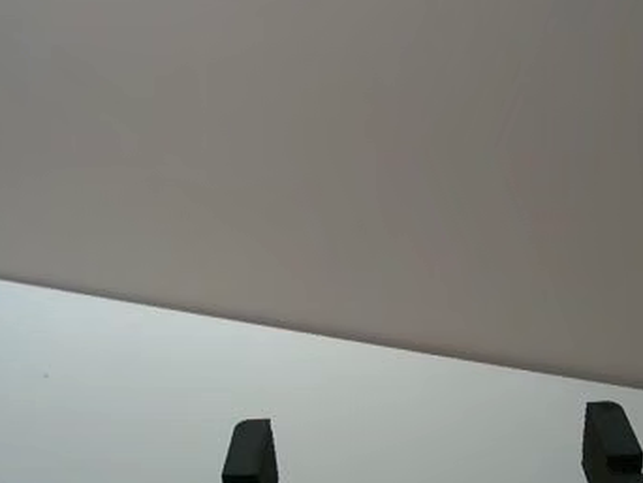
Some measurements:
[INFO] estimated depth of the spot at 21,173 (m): 0.783
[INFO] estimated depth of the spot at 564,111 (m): 0.549
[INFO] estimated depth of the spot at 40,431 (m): 0.606
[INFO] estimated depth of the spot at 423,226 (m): 0.632
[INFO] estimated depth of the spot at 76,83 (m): 0.713
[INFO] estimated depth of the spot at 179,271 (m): 0.754
